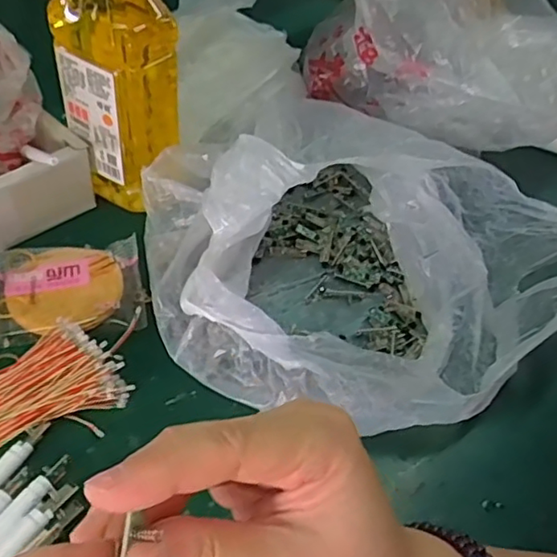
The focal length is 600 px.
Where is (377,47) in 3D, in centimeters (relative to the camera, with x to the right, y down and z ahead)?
(9.5, -22.0, 57.8)

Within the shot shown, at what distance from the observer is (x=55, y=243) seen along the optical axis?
50.8 cm

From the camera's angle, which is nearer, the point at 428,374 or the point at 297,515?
the point at 297,515

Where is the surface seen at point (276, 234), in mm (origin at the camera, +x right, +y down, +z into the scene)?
(-1, -39, 535)

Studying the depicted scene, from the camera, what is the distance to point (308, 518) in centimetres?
18.2

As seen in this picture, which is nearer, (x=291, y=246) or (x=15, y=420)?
(x=15, y=420)

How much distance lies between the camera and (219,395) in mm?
417

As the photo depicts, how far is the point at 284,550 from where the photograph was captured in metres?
0.18

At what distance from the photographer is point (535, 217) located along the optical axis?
1.632 ft

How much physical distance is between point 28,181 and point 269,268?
204 millimetres

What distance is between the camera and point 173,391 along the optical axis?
0.42 meters

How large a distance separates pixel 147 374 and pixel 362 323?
0.561ft

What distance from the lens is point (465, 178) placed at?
1.707 feet

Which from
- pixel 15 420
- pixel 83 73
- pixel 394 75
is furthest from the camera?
pixel 394 75

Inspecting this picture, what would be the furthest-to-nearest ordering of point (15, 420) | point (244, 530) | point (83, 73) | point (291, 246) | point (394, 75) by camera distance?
point (394, 75) > point (291, 246) > point (83, 73) > point (15, 420) > point (244, 530)

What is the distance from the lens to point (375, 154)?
46.8 centimetres

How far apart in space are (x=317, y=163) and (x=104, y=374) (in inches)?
8.36

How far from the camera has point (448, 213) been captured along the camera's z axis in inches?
19.14

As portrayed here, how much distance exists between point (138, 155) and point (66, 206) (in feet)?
0.28

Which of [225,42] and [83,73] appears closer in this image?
[83,73]

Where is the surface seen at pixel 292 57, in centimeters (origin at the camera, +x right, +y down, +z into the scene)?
(1.7, -26.0, 71.4)

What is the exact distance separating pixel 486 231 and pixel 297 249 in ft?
0.53
